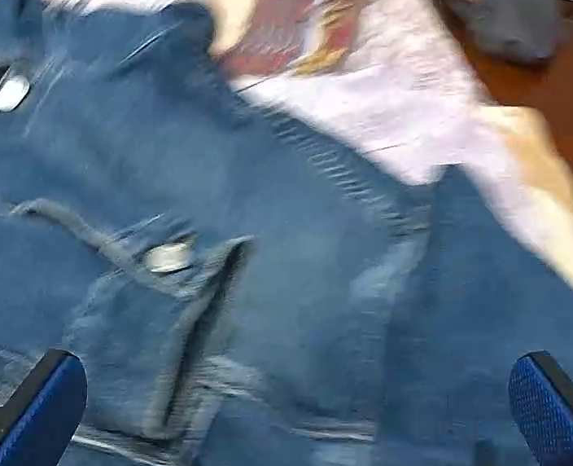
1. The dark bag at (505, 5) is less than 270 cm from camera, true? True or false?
true
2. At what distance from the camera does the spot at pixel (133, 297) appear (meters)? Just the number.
0.200
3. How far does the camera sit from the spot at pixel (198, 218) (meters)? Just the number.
0.247
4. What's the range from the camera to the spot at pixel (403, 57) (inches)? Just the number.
16.0
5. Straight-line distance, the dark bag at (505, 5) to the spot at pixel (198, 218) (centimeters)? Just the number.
129.2
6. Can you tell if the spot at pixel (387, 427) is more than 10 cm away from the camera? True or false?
true
